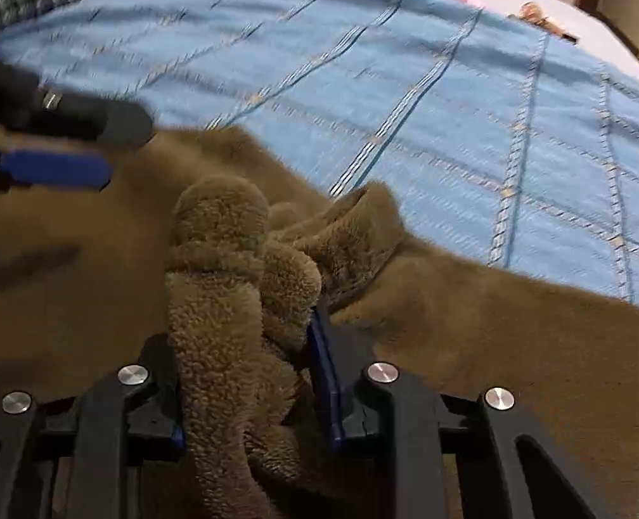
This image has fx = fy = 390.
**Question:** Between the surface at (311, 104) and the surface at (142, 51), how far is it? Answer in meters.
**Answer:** About 0.258 meters.

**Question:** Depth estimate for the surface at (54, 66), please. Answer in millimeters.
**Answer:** About 391 millimeters.

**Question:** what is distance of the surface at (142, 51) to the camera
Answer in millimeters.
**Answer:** About 423 millimeters.

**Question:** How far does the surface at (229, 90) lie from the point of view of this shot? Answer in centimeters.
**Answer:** About 37.8 centimeters.

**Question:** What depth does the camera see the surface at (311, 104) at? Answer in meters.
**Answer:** About 0.374 meters.

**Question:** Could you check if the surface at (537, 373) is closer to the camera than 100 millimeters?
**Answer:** No.

